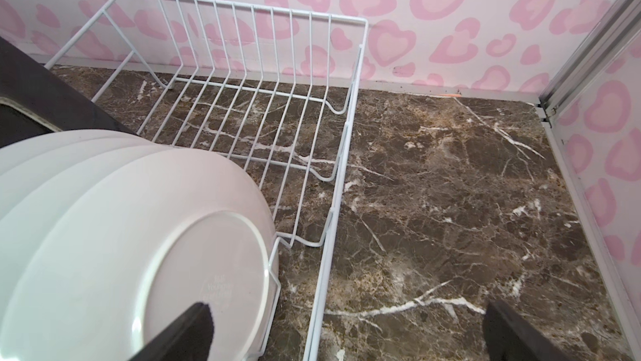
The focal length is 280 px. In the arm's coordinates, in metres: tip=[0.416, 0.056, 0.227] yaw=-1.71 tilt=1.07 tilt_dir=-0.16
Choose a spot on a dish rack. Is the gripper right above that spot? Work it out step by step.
Dish rack: at (228, 86)
Spot straight below the gripper: (339, 350)
Error right in the picture ≈ -0.185 m
Error up in the picture ≈ 0.328 m
Picture right, in the arm's axes = (cos(yaw), sin(yaw)) = (cos(-1.71), sin(-1.71)) = (-0.139, -0.990)
Picture up, in the arm's axes = (-sin(yaw), cos(yaw)) = (0.990, -0.139)
Move = error right × picture right + error up × picture up = -0.185 × (-0.139, -0.990) + 0.328 × (0.990, -0.139) = (0.350, 0.138) m
New position = tip + move = (0.416, 0.056) + (0.350, 0.138) = (0.766, 0.194) m
Distance to move = √(0.350² + 0.138²) = 0.376 m
Lined up (within 0.02 m)? 0.376 ≥ 0.02, so no
